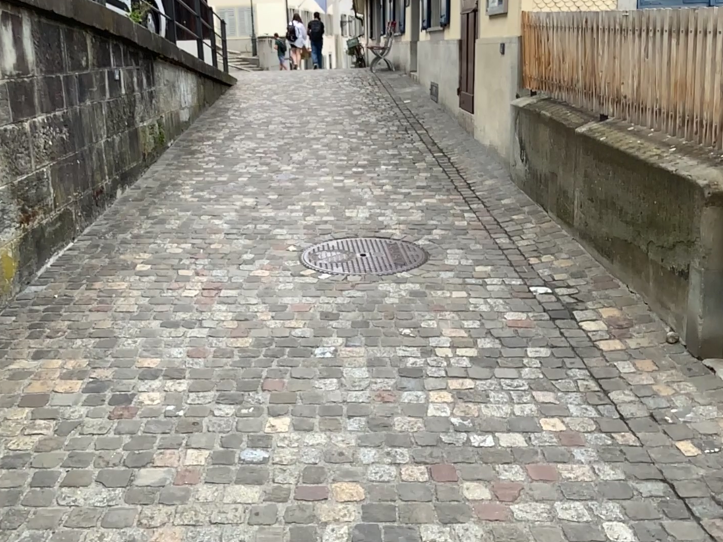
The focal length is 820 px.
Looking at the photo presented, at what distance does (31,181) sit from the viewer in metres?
4.24

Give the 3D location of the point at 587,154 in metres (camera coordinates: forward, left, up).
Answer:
(4.43, -1.22, 0.63)

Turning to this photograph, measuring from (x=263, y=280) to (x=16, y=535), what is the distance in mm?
2125

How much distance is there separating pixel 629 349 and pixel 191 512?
1935 mm

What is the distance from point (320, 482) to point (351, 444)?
24 centimetres

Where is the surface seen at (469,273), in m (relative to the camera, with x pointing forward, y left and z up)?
(4.32, -0.57, -0.01)

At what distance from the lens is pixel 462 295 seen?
4.00m

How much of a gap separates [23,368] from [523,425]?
1950 mm

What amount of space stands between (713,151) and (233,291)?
2.25m

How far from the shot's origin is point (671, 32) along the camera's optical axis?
11.6 feet

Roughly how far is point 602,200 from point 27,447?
3.00m

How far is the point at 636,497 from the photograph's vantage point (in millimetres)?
2442

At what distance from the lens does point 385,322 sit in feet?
12.1

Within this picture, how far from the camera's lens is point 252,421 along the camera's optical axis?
2847mm

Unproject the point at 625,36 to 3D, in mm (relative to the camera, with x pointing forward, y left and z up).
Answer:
(4038, -1301, 1156)

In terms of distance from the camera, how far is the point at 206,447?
2.68 meters

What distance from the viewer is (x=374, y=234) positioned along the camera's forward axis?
16.4 feet

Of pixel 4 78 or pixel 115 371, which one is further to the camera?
pixel 4 78

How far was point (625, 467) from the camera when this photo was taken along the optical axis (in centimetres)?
259
